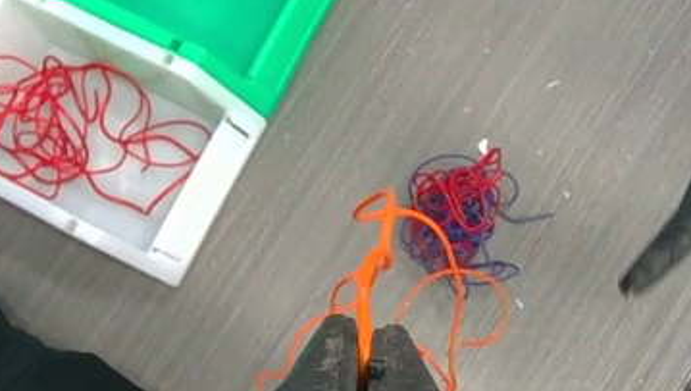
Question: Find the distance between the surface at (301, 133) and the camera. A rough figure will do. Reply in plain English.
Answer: Depth: 57 cm.

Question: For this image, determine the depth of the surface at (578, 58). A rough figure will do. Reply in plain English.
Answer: 57 cm.

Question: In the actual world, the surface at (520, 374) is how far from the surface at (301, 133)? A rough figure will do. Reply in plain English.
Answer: 21 cm

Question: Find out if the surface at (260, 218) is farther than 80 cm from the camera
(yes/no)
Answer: No

